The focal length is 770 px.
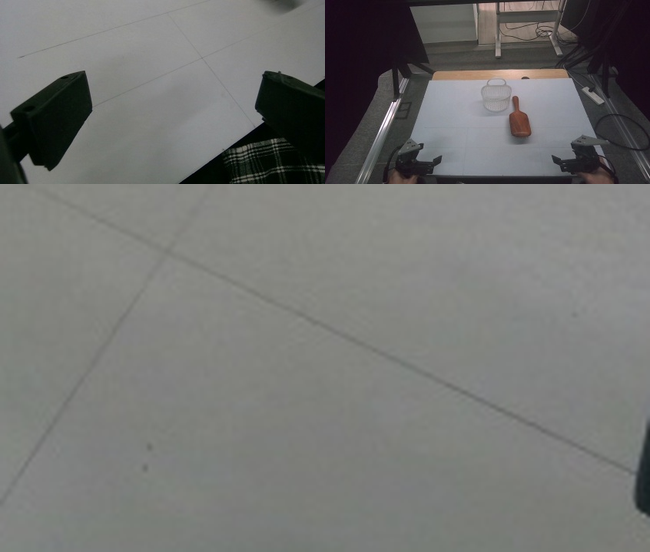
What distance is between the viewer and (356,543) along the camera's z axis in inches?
6.88

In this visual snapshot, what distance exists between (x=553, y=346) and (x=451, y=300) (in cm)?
2.5

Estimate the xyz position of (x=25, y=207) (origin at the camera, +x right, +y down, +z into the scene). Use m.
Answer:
(-0.082, -0.044, 0.198)

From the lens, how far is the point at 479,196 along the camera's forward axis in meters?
0.206

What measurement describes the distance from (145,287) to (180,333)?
0.016 meters

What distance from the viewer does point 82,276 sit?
192 mm

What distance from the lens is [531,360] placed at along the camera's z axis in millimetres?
191

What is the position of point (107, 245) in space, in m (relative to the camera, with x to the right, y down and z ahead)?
(-0.058, -0.033, 0.196)

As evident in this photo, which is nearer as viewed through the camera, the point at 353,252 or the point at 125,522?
the point at 125,522

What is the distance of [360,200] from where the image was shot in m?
0.204

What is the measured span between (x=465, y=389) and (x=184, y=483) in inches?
2.73

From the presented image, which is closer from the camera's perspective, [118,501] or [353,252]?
[118,501]

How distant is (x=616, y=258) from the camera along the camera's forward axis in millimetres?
201

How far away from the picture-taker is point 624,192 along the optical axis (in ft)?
0.682

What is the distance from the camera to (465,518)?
0.178 meters

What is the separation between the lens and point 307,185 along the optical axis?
0.671 ft

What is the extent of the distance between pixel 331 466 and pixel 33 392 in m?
0.075

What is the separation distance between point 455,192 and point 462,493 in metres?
0.078

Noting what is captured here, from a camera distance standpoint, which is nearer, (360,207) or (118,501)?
(118,501)

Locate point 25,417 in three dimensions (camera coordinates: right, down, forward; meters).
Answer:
(-0.073, 0.012, 0.179)
